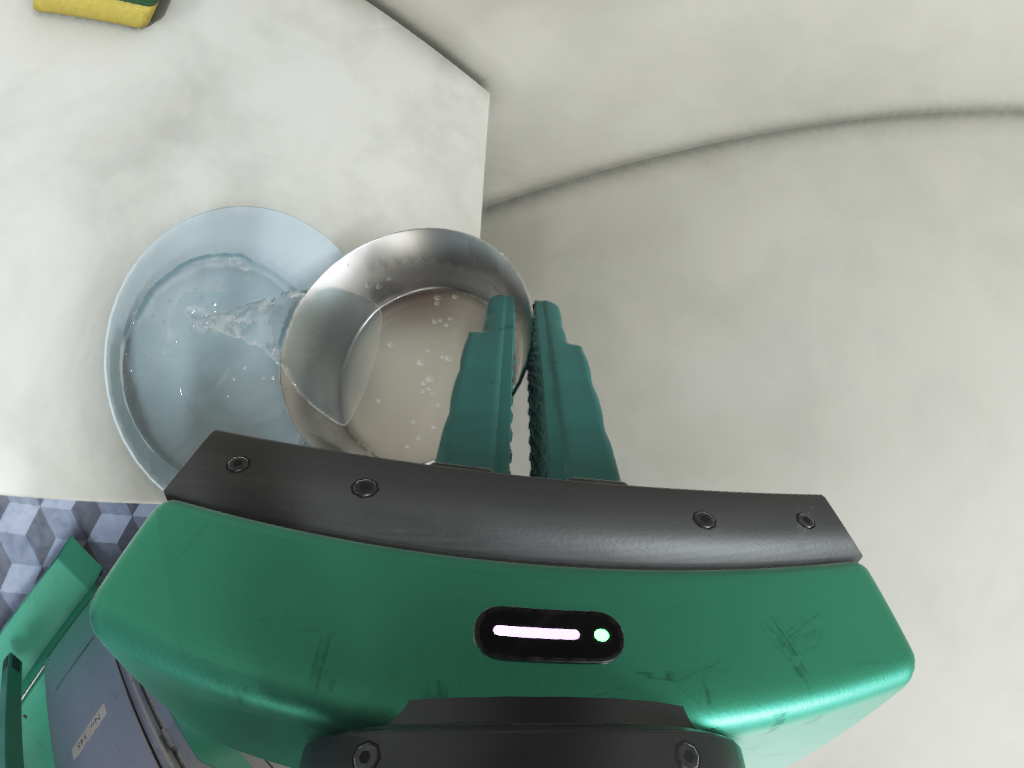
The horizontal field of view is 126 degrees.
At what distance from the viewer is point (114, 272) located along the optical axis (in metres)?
0.19

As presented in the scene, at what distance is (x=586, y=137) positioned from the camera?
59.3 cm

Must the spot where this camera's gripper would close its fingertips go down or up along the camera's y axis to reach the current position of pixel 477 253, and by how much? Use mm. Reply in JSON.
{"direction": "up", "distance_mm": 35}

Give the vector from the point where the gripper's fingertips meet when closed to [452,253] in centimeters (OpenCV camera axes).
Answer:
(-3.4, -3.8, 1.7)

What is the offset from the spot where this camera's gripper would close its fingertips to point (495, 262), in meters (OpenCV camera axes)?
(-0.012, -0.029, 0.003)

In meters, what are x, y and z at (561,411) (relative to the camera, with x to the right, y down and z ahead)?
(0.013, 0.007, 0.121)

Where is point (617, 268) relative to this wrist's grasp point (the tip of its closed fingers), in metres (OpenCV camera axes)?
(0.148, -0.139, 0.438)

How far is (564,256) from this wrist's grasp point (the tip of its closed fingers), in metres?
0.53

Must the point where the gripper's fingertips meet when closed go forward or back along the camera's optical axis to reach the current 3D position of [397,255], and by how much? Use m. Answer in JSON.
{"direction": "forward", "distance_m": 0.022}

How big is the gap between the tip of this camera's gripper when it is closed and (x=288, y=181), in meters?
0.22

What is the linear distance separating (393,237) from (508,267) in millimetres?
64

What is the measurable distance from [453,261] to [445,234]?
0.02 metres

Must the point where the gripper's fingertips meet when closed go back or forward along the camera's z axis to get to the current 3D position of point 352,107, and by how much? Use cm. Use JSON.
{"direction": "forward", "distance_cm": 12.5}

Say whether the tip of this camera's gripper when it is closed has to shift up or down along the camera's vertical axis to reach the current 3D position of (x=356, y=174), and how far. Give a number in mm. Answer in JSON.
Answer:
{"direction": "up", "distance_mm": 144}

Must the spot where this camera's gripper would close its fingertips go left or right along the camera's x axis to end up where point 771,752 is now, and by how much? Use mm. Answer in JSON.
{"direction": "right", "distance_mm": 39}

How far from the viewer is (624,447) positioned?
1.990 ft

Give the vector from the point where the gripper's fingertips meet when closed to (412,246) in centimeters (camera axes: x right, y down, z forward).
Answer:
(-5.4, -4.2, 1.8)

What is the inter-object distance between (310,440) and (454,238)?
0.377 ft

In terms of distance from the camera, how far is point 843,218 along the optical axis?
454 millimetres

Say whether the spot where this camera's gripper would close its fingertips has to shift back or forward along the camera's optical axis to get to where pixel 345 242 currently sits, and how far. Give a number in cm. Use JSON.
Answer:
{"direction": "forward", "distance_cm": 12.4}
